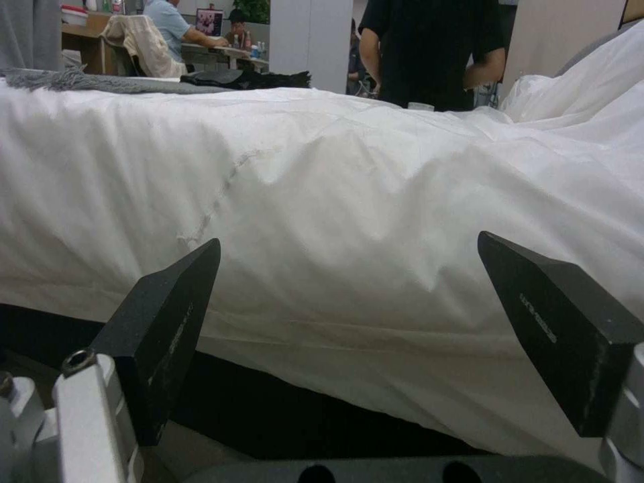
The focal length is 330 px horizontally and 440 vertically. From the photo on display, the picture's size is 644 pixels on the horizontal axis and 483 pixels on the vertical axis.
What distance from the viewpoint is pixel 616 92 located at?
1.804 ft

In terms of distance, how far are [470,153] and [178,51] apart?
3.19 meters

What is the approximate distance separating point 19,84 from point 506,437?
61.5 centimetres

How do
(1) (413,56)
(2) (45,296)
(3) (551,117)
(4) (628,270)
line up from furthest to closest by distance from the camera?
1. (1) (413,56)
2. (3) (551,117)
3. (2) (45,296)
4. (4) (628,270)

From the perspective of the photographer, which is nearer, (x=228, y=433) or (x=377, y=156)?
(x=377, y=156)

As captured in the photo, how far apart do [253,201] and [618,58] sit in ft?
2.14

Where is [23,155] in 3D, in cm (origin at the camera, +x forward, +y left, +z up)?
(35.8, 32.9, 7.1)

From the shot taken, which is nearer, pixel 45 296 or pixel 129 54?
pixel 45 296

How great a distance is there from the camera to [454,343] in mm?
249

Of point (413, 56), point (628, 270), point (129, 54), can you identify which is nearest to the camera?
point (628, 270)

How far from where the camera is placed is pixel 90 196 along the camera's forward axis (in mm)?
335

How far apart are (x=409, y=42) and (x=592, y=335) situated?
4.014 ft

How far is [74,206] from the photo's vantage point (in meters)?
0.34

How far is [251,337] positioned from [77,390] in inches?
10.11

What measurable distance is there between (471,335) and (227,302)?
0.20m

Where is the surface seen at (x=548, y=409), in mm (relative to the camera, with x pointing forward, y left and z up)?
(269, -188, -105)

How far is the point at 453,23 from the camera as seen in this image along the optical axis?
1.11 m

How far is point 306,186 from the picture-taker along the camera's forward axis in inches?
10.80

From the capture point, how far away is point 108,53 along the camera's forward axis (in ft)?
8.42

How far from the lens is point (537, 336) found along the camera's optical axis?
100 mm

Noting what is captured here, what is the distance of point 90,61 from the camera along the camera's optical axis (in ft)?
8.58

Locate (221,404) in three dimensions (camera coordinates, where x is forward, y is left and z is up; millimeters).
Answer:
(433, 134, -162)

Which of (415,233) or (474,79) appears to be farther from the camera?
(474,79)
